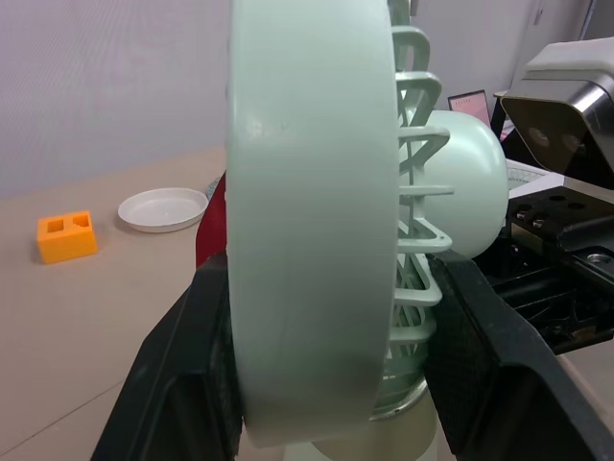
Can you measure the surface at (350, 258) to the surface at (304, 54), in meters? Tell me briefly.
~0.033 meters
In this photo, does the surface at (350, 258) lie less than 0.1 meters from the point the shot was taken from?
Yes
camera to the surface at (281, 409) distance pls
Report lengths in meters. Tell me briefly.
About 0.065 meters from the camera.
how far away is the surface at (576, 87) from the camera in this shot
Report lengths in meters. Tell me briefly.
Depth: 0.108 meters.
